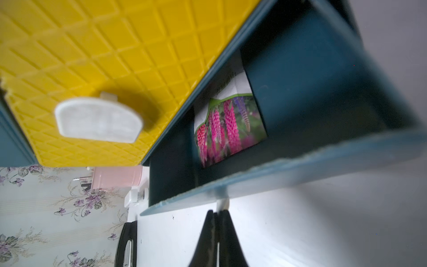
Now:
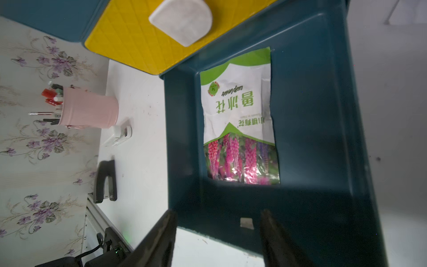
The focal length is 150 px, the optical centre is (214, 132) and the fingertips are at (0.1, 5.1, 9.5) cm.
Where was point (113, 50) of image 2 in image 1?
[72, 160]
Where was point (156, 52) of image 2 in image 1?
[116, 150]
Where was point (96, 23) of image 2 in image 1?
[31, 147]
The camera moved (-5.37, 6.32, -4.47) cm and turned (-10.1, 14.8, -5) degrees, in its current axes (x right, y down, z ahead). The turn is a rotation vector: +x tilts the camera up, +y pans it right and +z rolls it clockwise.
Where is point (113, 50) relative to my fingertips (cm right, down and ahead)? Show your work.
In image 1: (72, 160)
Lens distortion: small
Without the rotation = (72, 160) rotated by (10.1, -14.8, 5) degrees = (-27, 120)
Parallax in x = -27 - 113 = -140 px
Pixels from centre = -27 - 214 = -241 px
Depth = (focal length · move right - pixels from centre · move ahead) / parallax = (150 · (-5.37) - (-241) · (-4.47)) / (-140) = (-805.5 - 1077.27) / (-140) = -1882.77 / (-140) = 13.4 cm
Right of the camera ≈ -9.0 cm
Down from the camera ≈ -6.9 cm
From the fingertips = (right, down, depth) - fingertips = (-9.0, -6.9, 13.4) - (0.1, 5.1, 9.5) = (-9.1, -12.0, 3.9) cm
Would closing now pinch that exact spot? no
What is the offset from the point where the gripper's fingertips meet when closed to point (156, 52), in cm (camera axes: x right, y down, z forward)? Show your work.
In image 1: (116, 150)
Lens distortion: small
Without the rotation = (116, 150) rotated by (10.1, -14.8, 5) degrees = (47, 112)
Parallax in x = 47 - 156 = -109 px
Pixels from centre = 47 - 214 = -167 px
Depth = (focal length · move right - pixels from centre · move ahead) / parallax = (150 · (-5.37) - (-167) · (-4.47)) / (-109) = (-805.5 - 746.49) / (-109) = -1551.99 / (-109) = 14.2 cm
Right of the camera ≈ -5.5 cm
Down from the camera ≈ -7.1 cm
From the fingertips = (right, down, depth) - fingertips = (-5.5, -7.1, 14.2) - (0.1, 5.1, 9.5) = (-5.6, -12.2, 4.7) cm
Would closing now pinch that exact spot? no
